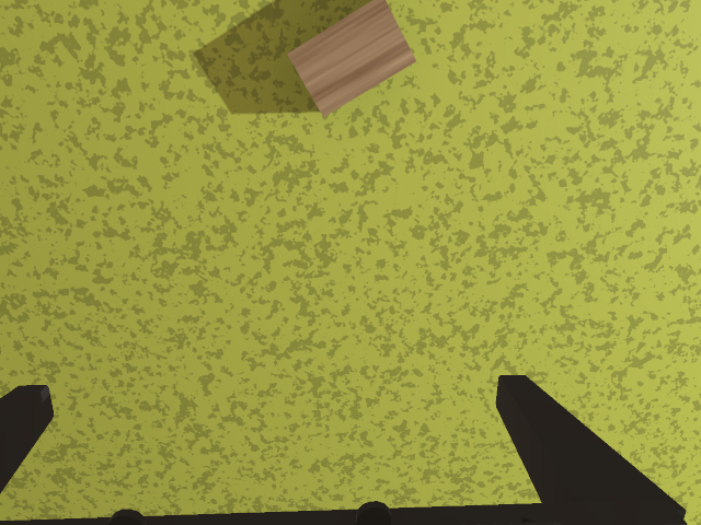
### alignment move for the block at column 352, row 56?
right: 31 mm, up: 74 mm

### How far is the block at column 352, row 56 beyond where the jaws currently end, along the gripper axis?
259 mm

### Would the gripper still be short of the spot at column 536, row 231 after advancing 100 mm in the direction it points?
yes

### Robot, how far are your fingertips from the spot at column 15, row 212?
368 mm

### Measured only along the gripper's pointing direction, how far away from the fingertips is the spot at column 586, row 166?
285 mm

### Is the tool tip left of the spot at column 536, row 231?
yes

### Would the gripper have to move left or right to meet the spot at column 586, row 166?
right

